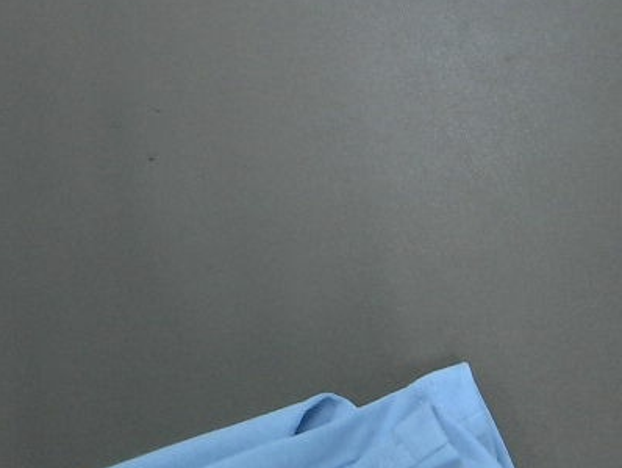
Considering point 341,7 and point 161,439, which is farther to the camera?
point 341,7

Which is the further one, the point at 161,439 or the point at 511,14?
the point at 511,14

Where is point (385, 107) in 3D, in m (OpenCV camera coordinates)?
(0.030, -0.052, 0.293)

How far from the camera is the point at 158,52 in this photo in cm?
30.5

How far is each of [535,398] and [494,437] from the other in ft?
0.067

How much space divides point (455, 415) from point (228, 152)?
0.433 feet

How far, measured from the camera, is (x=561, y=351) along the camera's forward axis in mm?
262

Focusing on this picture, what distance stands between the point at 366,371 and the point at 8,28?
0.686ft

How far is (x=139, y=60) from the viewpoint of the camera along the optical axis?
0.305 metres

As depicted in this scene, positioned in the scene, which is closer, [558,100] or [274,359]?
[274,359]

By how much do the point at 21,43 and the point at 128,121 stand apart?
0.203 ft

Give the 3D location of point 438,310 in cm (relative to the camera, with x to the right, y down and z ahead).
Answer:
(4.7, 2.8, 26.8)

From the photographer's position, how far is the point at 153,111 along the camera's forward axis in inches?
11.71

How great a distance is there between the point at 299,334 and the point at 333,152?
7.3 centimetres

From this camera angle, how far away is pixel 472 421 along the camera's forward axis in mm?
256

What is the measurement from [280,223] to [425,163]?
0.062m

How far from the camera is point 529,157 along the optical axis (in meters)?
0.283

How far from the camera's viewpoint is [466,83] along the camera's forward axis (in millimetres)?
293

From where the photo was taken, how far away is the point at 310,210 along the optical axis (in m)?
0.282

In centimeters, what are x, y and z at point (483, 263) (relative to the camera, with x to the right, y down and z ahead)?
(6.5, 1.1, 27.2)

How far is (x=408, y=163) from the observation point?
0.285 metres
